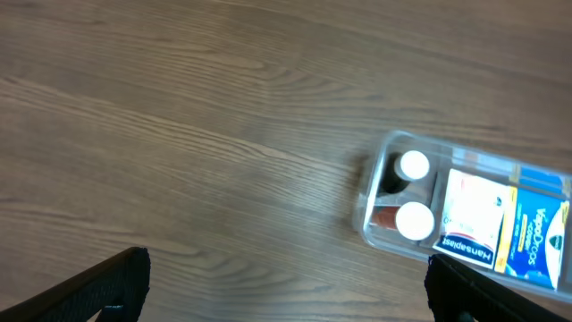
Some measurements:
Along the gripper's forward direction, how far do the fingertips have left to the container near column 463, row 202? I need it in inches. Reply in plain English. The forward offset of the container near column 463, row 202 from the gripper's fingertips along the gripper's pointing direction is 9.3 in.
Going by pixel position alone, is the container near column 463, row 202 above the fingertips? Yes.
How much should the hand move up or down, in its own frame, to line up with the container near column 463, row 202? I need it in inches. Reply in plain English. The TCP, moving up or down in the gripper's frame to center on the container near column 463, row 202, needs to go 5.3 in down.
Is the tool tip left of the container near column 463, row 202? yes
